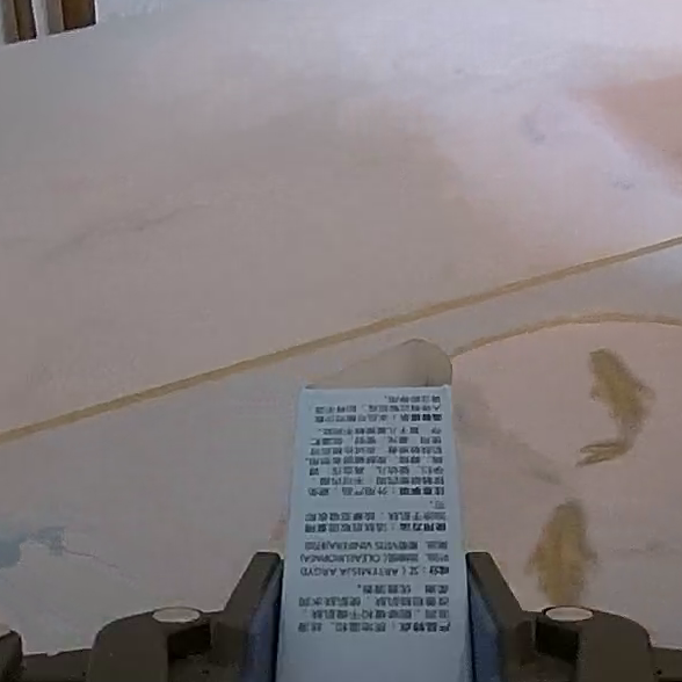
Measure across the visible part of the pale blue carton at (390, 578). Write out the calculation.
Real span ≈ 3.0 cm
Edge pixels: (282, 583), (466, 575)
Span in pixels = sqrt((466 - 282)^2 + (583 - 575)^2) = 184 px
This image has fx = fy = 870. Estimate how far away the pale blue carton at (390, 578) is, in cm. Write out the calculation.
Distance from the camera = focal length * real span / span in pixels = 870 * 3.0 / 184 = 14.2 cm
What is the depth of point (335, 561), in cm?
13.9
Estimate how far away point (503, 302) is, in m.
0.343
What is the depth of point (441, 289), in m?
0.350
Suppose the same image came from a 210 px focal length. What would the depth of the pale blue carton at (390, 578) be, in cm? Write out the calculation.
Distance from the camera = focal length * real span / span in pixels = 210 * 3.0 / 184 = 3.4 cm
